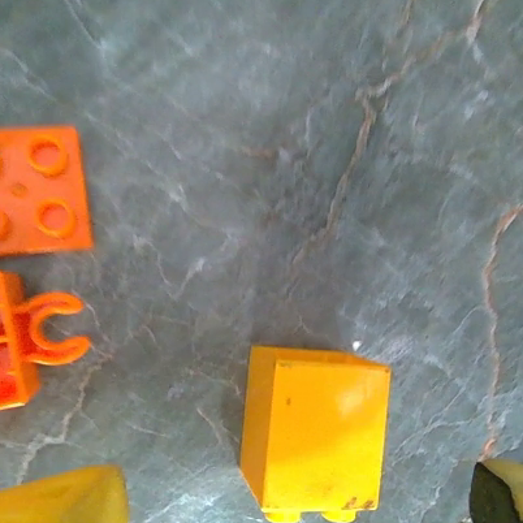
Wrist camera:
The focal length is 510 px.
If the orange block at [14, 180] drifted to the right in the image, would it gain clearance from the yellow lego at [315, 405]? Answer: no
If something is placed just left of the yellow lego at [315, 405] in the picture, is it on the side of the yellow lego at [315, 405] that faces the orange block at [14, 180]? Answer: yes
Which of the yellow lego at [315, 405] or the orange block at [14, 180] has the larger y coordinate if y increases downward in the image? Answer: the yellow lego
